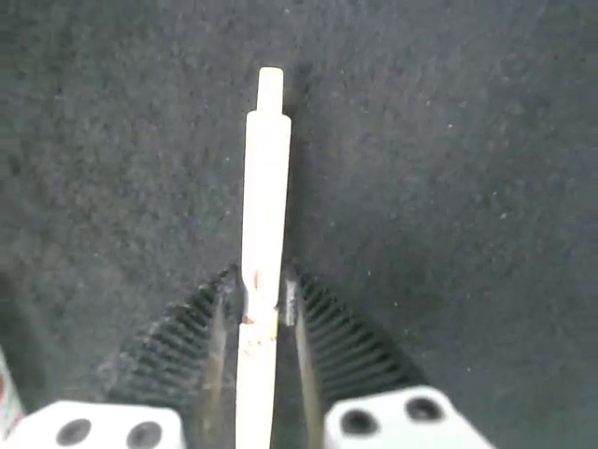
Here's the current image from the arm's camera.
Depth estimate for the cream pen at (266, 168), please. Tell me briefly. Somewhere near 10.5 centimeters.
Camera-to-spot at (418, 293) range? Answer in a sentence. I'd estimate 13.9 centimeters.
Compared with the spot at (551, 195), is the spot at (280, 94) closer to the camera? yes
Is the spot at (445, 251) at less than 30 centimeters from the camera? yes
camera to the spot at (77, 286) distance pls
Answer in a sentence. I'd estimate 13.2 centimeters.
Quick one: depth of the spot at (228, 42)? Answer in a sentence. It's 11.4 centimeters away.
